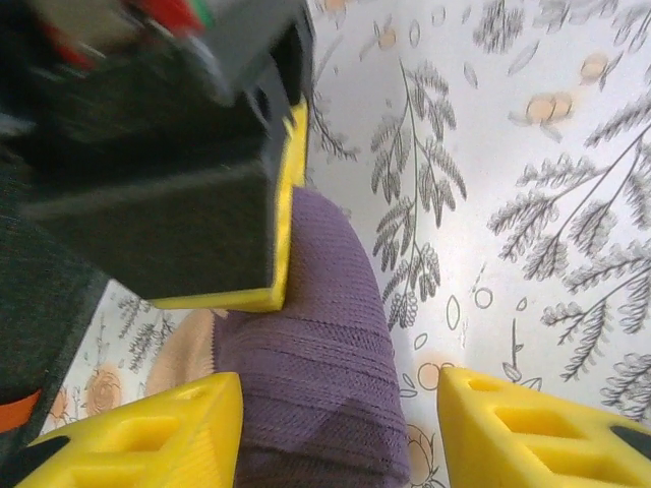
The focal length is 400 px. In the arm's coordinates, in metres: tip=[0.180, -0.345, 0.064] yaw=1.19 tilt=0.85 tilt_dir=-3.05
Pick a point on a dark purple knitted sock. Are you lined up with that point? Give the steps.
Dark purple knitted sock: at (312, 361)
Going straight down, the gripper lands at: (359, 386)
Offset right in the picture ≈ -0.011 m
Offset up in the picture ≈ 0.005 m
Picture right, in the arm's axes = (cos(yaw), sin(yaw)) = (cos(1.19), sin(1.19)) = (0.372, 0.928)
Picture up, in the arm's axes = (-sin(yaw), cos(yaw)) = (-0.928, 0.372)
Move = offset right × picture right + offset up × picture up = -0.011 × (0.372, 0.928) + 0.005 × (-0.928, 0.372) = (-0.009, -0.008) m
Goal = tip + move = (0.180, -0.345) + (-0.009, -0.008) = (0.171, -0.353) m
Distance to move = √((-0.009)² + (-0.008)²) = 0.012 m
Lined up (within 0.02 m)? 0.012 < 0.02, so yes
